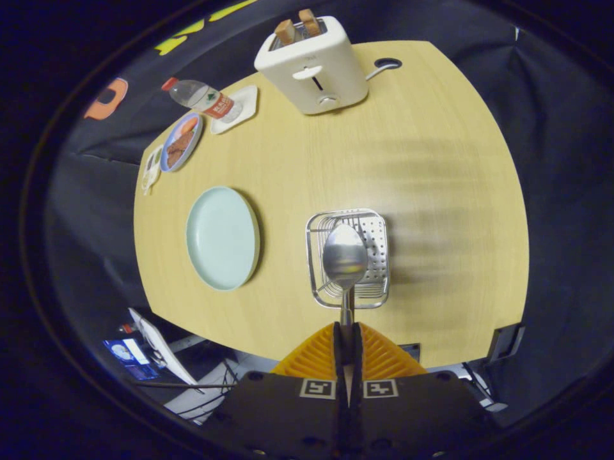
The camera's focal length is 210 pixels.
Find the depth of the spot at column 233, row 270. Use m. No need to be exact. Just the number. 0.37
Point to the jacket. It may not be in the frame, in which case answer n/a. n/a
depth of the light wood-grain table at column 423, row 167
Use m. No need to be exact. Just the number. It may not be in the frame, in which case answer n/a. 0.25
